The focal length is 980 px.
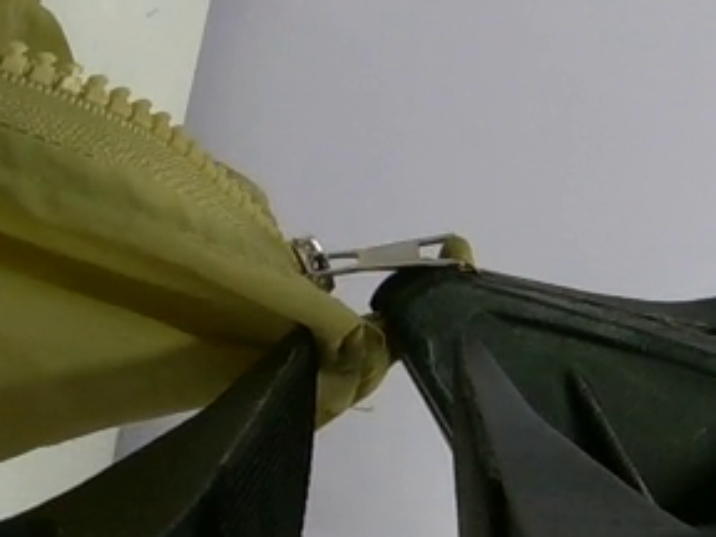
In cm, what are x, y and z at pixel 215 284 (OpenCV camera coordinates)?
(-2.1, 0.2, 14.6)

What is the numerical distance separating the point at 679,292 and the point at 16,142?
64.4cm

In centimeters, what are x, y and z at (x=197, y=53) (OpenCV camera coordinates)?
(-11.9, -16.2, 73.3)

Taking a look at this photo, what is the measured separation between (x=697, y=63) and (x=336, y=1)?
0.902ft

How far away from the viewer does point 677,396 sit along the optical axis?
0.586 feet

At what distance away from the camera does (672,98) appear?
28.03 inches

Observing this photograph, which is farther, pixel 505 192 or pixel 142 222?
pixel 505 192

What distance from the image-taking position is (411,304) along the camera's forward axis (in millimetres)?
159

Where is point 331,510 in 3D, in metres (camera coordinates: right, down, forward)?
(-0.018, 0.180, 0.735)

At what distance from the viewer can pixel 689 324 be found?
0.615ft

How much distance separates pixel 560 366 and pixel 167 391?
0.07 m

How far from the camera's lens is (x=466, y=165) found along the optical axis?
723mm

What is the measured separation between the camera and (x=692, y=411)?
18.0cm

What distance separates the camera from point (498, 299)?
163 mm

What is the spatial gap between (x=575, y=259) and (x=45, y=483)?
0.39 m

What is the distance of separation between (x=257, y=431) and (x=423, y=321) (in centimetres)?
6.2

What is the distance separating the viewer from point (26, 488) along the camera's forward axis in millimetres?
528

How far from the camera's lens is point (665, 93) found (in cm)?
71.2

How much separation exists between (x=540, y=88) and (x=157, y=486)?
66.7 cm
